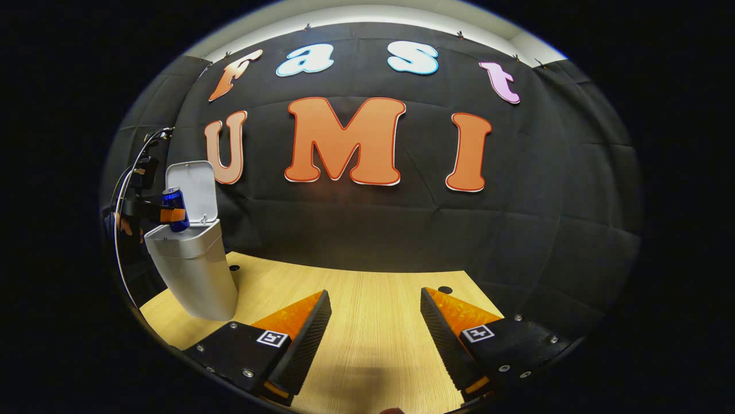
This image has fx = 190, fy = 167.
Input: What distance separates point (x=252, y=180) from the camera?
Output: 52.3cm
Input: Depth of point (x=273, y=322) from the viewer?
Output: 8.6cm
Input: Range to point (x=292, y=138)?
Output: 47.9cm
